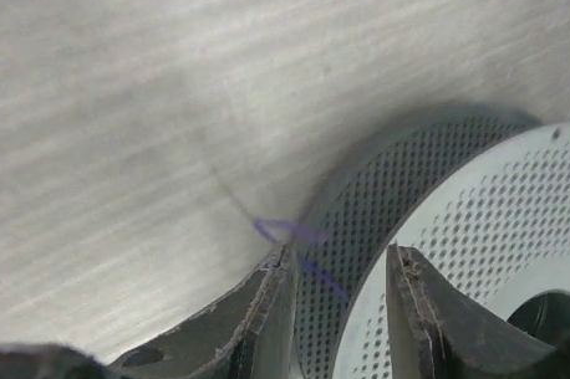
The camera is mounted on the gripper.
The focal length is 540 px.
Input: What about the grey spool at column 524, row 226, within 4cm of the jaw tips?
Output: No.
